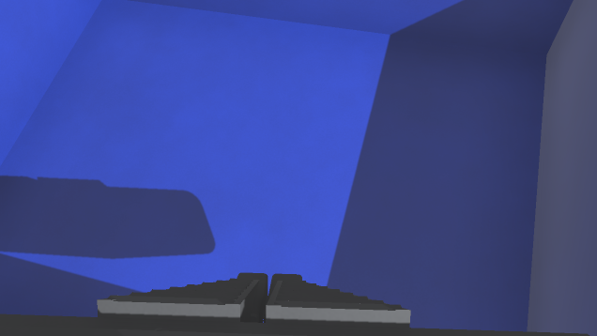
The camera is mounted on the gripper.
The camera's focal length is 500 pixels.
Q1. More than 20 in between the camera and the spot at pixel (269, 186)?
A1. No.

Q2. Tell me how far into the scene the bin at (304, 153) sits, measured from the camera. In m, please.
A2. In camera coordinates, the bin at (304, 153) has a depth of 0.277 m.

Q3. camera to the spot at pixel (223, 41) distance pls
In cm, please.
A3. From where the picture was taken, the spot at pixel (223, 41) is about 32.3 cm away.

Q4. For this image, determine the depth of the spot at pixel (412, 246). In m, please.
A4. The spot at pixel (412, 246) is at a depth of 0.246 m.

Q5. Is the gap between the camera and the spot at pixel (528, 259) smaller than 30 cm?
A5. Yes.

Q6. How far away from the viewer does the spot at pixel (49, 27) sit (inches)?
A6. The distance between the lens and the spot at pixel (49, 27) is 12.3 in.

